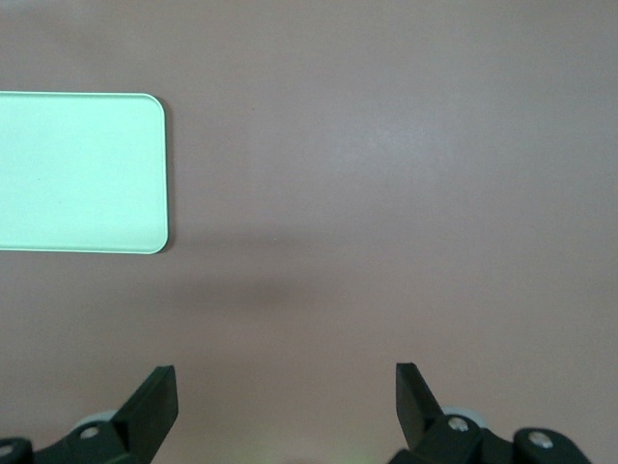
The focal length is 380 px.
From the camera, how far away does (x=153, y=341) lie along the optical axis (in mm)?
675

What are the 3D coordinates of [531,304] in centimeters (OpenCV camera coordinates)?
(38.0, 12.3, 63.9)

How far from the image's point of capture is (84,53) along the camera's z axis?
0.606m

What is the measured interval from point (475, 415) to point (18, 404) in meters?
0.854

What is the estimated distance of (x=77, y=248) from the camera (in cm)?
65.2

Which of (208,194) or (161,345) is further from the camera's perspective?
(161,345)

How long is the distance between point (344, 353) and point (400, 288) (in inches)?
6.02

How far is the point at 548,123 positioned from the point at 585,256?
0.232m

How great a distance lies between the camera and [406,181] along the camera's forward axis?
0.617 m

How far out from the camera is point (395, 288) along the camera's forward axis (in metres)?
0.644

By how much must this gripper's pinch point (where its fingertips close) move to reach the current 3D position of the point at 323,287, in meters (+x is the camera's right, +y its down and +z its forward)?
(0.031, 0.034, 0.484)

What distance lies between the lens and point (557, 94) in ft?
1.927

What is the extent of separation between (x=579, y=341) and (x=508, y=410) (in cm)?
17.4

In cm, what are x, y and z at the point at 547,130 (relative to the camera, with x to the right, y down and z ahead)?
(38.1, -16.5, 59.6)

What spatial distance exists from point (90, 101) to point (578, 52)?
78.7 centimetres

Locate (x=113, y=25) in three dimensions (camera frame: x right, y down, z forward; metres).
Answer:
(-0.320, -0.336, 0.597)

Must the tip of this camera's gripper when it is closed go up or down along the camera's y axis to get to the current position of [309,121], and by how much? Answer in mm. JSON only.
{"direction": "up", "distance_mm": 242}

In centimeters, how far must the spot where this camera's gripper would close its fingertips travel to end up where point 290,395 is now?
56.9

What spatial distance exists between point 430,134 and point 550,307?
0.364m

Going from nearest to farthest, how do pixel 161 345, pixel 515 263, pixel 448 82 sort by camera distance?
pixel 448 82 < pixel 515 263 < pixel 161 345

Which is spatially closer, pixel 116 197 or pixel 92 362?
pixel 116 197

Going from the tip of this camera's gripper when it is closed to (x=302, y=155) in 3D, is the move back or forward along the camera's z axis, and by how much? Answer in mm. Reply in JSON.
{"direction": "forward", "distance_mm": 453}

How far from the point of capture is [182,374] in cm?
68.3

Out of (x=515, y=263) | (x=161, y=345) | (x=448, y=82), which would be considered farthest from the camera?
(x=161, y=345)

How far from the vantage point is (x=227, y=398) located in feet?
2.251

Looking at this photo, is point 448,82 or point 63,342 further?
point 63,342

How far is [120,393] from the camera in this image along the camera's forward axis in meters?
0.694
